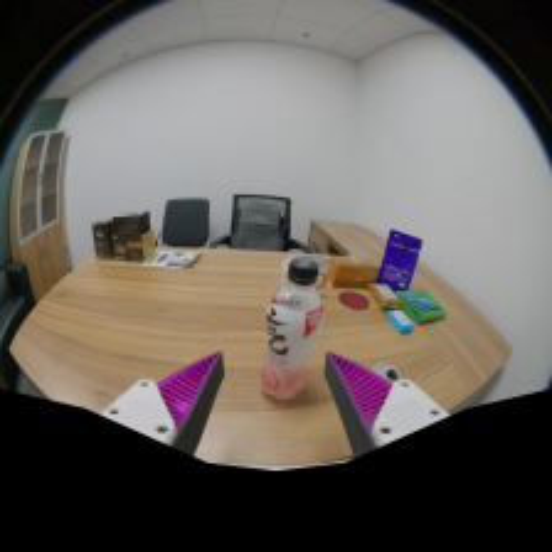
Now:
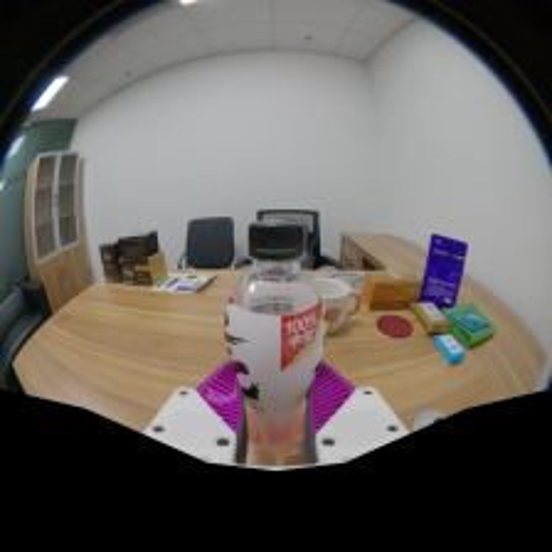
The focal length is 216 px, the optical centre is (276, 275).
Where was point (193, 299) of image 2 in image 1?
[184, 273]
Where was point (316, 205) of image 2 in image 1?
[289, 193]
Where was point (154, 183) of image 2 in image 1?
[135, 163]
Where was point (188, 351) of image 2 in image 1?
[188, 314]
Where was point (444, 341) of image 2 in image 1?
[395, 315]
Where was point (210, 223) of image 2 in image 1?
[188, 203]
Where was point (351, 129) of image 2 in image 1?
[330, 123]
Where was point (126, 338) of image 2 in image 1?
[129, 307]
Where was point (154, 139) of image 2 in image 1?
[139, 119]
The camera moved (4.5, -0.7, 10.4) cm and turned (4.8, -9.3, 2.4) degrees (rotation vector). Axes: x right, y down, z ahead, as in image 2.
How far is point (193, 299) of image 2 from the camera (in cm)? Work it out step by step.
Match in image 1: (184, 273)
Lens distortion: too large to triangulate
Estimated depth: about 54.7 cm
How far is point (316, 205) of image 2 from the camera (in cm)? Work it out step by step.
Match in image 1: (289, 193)
Lens distortion: small
With the camera's turn undone = (289, 193) rotated by (-4.8, 9.3, -2.4) degrees = (321, 210)
Parallax in x = 321 - 316 = 5 px, too small to triangulate
Estimated depth: about 168.2 cm
